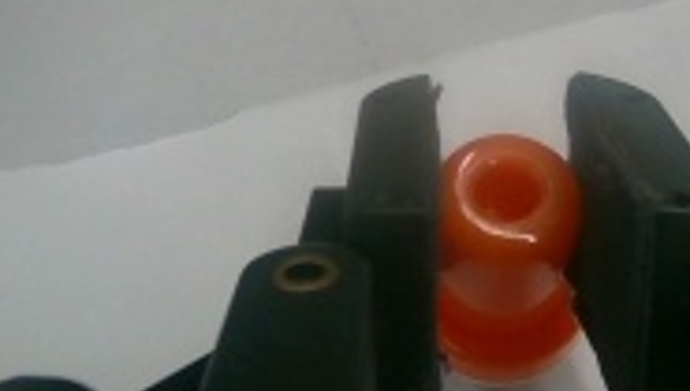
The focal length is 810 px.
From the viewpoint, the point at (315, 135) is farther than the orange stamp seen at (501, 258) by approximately 7 centimeters.
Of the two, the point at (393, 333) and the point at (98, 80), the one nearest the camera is the point at (393, 333).
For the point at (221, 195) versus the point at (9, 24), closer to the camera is the point at (221, 195).
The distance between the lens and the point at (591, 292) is 8 centimeters.
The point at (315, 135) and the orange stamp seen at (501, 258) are 8 centimeters apart.
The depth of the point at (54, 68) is 17 centimeters.
